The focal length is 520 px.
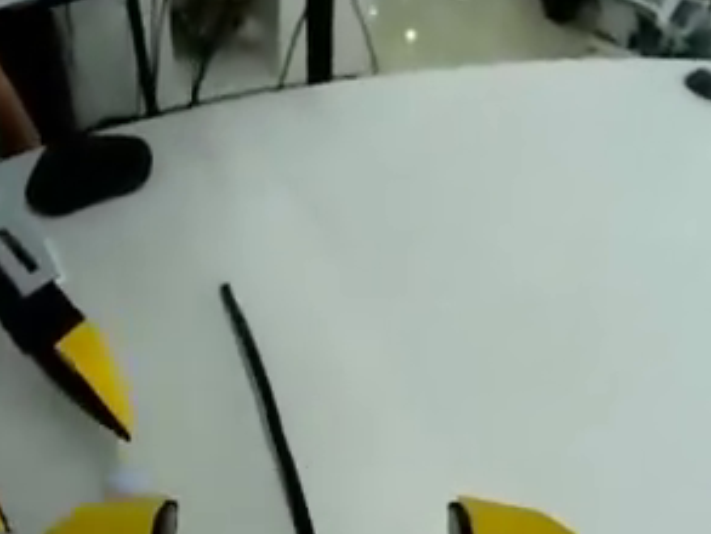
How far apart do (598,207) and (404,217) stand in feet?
0.564

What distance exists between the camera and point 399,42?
2574mm

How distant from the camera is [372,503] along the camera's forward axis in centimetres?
21.9

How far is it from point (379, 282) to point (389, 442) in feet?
0.341

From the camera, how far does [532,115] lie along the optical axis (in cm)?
48.3

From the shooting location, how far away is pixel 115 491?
0.206 m

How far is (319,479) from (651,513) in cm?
18.0

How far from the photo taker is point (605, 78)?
0.589 meters

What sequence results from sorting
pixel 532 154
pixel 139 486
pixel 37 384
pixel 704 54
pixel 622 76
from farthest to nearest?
pixel 704 54 → pixel 622 76 → pixel 532 154 → pixel 37 384 → pixel 139 486

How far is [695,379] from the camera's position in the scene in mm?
280

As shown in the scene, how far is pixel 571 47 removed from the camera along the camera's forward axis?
2866mm

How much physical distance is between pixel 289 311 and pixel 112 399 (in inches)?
4.99

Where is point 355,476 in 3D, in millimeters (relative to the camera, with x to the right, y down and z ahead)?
(2, 98, 228)

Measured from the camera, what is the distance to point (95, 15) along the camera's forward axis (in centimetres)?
122.1

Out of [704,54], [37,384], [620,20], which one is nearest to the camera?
[37,384]

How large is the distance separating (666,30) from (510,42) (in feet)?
3.223

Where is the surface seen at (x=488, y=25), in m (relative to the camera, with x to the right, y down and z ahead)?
(0.876, -1.500, 2.915)

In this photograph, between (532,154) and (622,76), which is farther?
(622,76)

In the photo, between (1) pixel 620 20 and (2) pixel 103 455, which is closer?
(2) pixel 103 455

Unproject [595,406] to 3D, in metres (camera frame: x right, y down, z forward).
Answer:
(0.139, 0.079, 0.264)

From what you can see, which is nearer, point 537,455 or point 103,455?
point 103,455

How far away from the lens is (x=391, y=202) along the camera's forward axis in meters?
0.365

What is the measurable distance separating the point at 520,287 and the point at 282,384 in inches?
6.45
